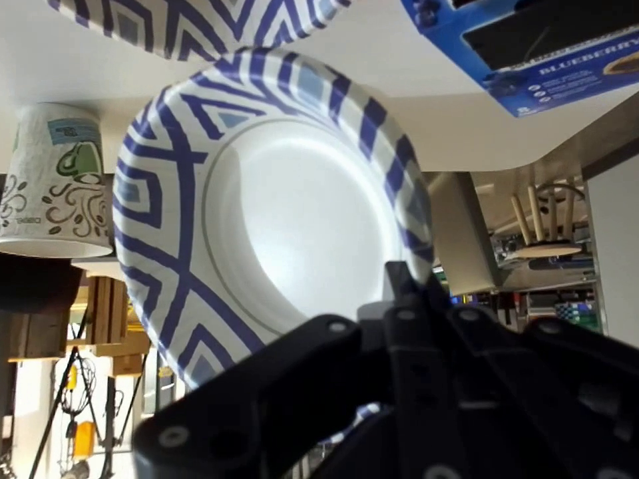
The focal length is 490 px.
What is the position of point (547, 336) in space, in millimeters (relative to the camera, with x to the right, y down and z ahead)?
(54, 23, 116)

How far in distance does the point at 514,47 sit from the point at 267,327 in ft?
0.627

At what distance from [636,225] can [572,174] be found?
672 mm

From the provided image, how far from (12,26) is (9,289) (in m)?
1.565

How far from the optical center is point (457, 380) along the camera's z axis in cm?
11.3

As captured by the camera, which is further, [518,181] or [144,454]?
[518,181]

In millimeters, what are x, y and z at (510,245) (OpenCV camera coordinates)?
(1608, 48, 4111)

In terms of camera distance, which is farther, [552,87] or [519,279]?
[519,279]

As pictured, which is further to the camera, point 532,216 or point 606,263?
point 532,216

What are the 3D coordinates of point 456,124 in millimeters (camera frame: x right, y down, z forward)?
(127, -106, 451)

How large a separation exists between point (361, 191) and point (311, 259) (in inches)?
1.66

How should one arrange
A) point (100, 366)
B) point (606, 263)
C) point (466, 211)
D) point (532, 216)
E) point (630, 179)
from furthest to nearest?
1. point (100, 366)
2. point (532, 216)
3. point (606, 263)
4. point (630, 179)
5. point (466, 211)

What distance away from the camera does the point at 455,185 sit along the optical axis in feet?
4.839

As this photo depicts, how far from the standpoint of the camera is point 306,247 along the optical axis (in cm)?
21.7

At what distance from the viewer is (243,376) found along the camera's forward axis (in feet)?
0.328

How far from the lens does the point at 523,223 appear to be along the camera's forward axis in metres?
3.613

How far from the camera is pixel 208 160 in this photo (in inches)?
8.28

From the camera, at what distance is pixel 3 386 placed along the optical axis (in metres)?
2.166

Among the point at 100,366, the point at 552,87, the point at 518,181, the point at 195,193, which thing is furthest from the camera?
the point at 100,366

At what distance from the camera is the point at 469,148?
20.13 inches

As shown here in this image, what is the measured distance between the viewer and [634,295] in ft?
8.383

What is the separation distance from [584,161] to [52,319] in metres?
2.958

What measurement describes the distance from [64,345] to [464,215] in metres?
1.922
